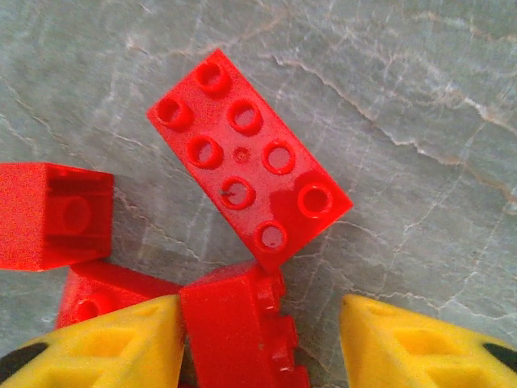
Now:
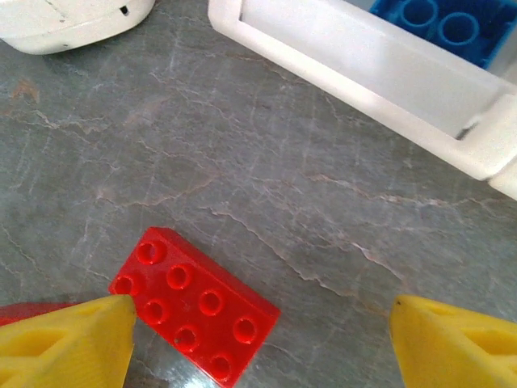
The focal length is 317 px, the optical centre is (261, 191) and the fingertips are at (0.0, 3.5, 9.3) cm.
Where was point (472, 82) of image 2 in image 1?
out of view
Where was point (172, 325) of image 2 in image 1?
[221, 173]
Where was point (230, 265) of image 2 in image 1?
[299, 127]
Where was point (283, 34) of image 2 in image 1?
out of view
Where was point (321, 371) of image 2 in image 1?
[412, 255]
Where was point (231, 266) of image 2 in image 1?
[300, 128]
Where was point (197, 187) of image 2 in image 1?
[257, 31]
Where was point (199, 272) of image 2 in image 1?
[270, 113]
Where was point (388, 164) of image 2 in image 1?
out of view
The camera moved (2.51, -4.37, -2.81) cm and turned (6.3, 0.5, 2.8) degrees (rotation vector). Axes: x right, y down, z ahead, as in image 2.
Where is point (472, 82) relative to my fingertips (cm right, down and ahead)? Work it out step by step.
Match in image 1: out of view, so can't triangulate
Estimated depth ≈ 9.2 cm
Right of the camera = (x - centre x) × depth / focal length = (472 - 261) × 9.2 / 317 = 6.1 cm
Down from the camera = (y - centre y) × depth / focal length = (82 - 191) × 9.2 / 317 = -3.2 cm
From the fingertips = (right, down, depth) - fingertips = (6.1, -3.2, 9.2) - (0.0, 3.5, 9.3) = (6.1, -6.7, -0.1) cm
Between the fingers? no
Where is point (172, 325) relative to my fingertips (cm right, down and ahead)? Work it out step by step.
Match in image 1: (221, 173)
Lens distortion: small
Corrected for the turn = (221, 173) rotated by (-6.3, -0.5, -2.8) degrees = (218, 210)
Parallax in y = 210 - 325 = -115 px
Pixels from centre = 210 - 191 = 19 px
Depth = (focal length × move down - pixels from centre × move ahead) / parallax = (317 × (-4.37) - 19 × (-2.81)) / (-115) = (-1385.29 - (-53.39)) / (-115) = -1331.9 / (-115) = 11.6 cm
Right of the camera = (x - centre x) × depth / focal length = (172 - 261) × 11.6 / 317 = -3.3 cm
Down from the camera = (y - centre y) × depth / focal length = (325 - 191) × 11.6 / 317 = 4.9 cm
From the fingertips = (right, down, depth) - fingertips = (-3.3, 4.9, 11.6) - (0.0, 3.5, 9.3) = (-3.3, 1.4, 2.3) cm
Between the fingers? no
